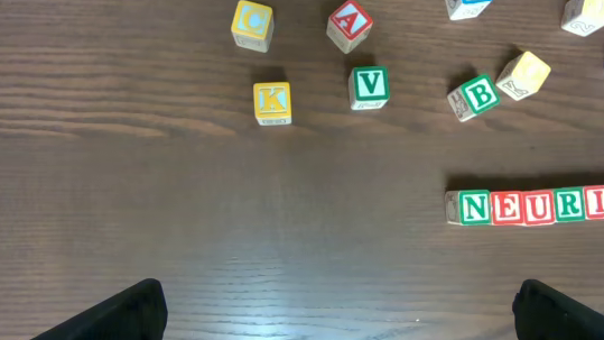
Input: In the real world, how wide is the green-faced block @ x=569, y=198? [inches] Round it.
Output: About 1in.
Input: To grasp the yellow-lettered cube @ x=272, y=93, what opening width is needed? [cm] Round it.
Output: About 3cm.
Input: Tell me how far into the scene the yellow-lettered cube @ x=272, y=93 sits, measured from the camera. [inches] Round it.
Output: About 12in.
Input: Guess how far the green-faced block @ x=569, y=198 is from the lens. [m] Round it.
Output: About 0.33m.
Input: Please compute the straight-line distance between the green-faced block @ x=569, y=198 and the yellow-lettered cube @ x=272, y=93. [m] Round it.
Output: About 0.28m.
